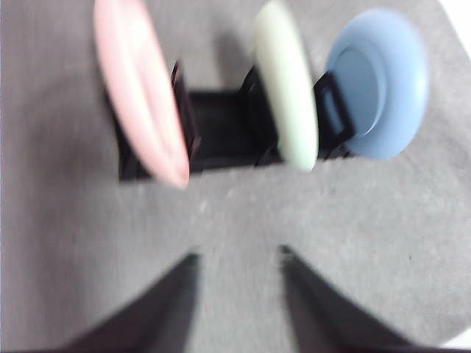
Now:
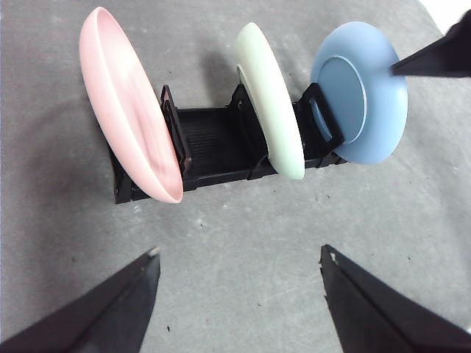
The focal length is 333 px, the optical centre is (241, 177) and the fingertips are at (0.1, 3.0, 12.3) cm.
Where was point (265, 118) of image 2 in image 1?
[280, 102]
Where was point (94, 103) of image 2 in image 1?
[106, 71]
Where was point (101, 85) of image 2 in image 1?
[115, 52]
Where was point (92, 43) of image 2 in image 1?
[108, 6]
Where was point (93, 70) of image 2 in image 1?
[107, 36]
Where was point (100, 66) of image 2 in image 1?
[115, 31]
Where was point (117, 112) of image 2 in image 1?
[130, 82]
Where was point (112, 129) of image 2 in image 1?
[124, 101]
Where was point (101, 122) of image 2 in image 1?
[112, 92]
